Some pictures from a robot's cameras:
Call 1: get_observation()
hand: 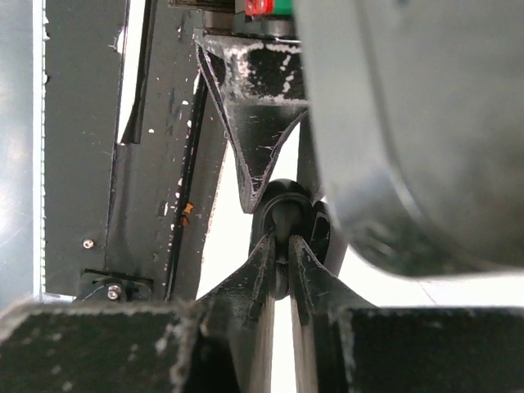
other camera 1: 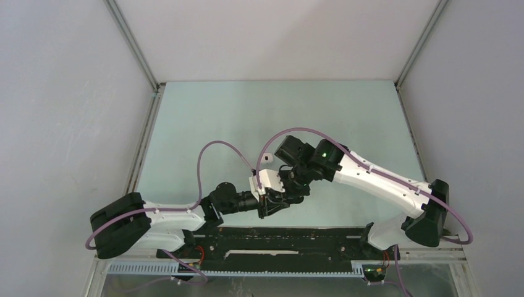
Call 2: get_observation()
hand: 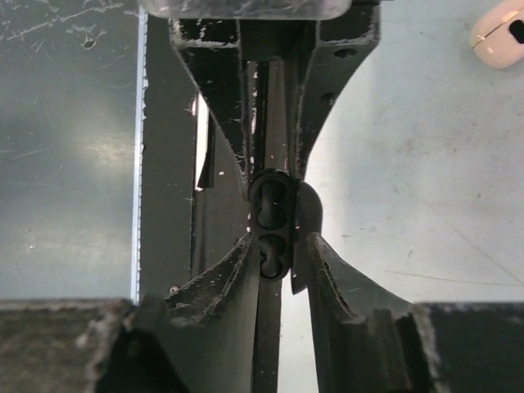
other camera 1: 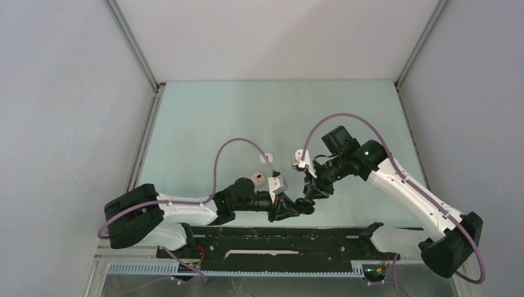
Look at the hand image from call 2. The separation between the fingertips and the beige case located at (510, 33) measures 25.6 cm.
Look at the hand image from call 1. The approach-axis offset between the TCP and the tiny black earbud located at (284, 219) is 0.8 cm.
